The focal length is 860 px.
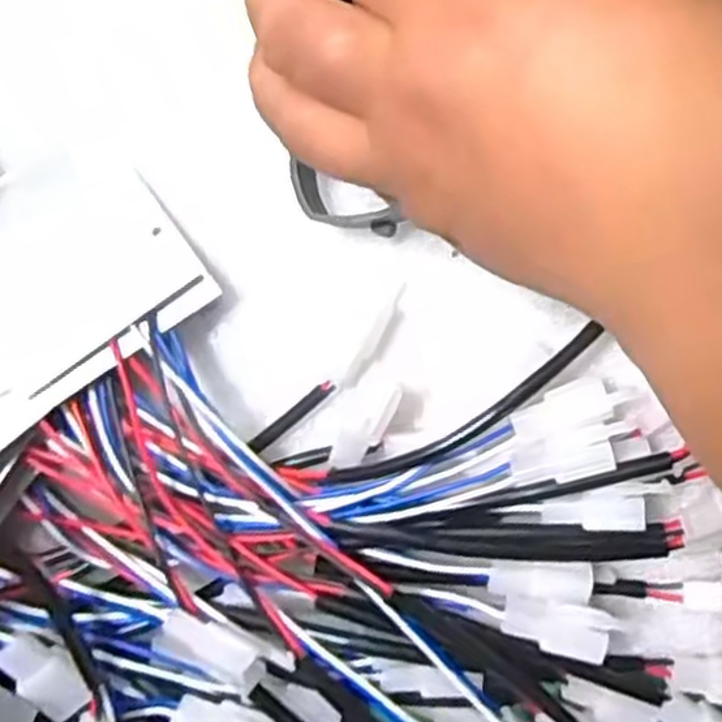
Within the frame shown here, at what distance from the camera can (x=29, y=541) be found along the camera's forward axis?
0.304m

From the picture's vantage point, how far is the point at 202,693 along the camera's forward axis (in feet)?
0.936

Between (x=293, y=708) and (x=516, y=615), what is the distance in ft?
0.235

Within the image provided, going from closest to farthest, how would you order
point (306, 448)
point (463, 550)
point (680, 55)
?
point (680, 55)
point (463, 550)
point (306, 448)

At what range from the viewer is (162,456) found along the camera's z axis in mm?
283

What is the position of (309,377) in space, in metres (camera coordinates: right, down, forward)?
(-0.014, 0.004, 0.282)

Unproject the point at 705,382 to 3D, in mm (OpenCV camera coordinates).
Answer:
(72, 5, 172)

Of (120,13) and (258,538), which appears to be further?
(120,13)

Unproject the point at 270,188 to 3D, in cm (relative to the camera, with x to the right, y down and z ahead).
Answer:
(-2.9, -5.7, 28.4)

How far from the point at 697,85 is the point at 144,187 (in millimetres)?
194

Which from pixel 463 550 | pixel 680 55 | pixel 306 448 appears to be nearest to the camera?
pixel 680 55

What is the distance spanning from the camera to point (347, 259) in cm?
28.0

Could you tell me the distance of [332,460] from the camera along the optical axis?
277 mm

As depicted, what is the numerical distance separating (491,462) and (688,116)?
12.8 centimetres

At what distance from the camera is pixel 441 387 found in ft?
0.898

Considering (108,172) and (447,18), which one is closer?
(447,18)

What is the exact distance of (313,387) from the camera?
0.921ft

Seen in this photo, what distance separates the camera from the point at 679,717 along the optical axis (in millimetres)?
262

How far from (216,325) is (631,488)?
140 millimetres

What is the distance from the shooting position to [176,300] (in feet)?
0.911

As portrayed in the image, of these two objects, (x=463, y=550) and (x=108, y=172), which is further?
(x=108, y=172)

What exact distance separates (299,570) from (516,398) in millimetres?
80

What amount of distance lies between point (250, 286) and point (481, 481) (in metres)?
0.097
